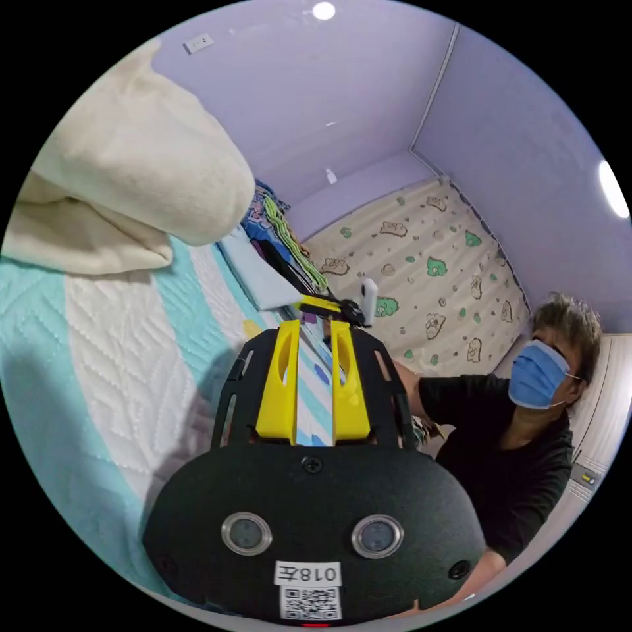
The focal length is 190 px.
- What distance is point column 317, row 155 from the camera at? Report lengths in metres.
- About 1.28 metres.
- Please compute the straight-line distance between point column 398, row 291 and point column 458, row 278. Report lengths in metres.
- About 0.77 metres.
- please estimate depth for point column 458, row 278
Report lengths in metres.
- About 1.62 metres.
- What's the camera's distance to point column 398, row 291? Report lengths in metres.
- About 1.64 metres.
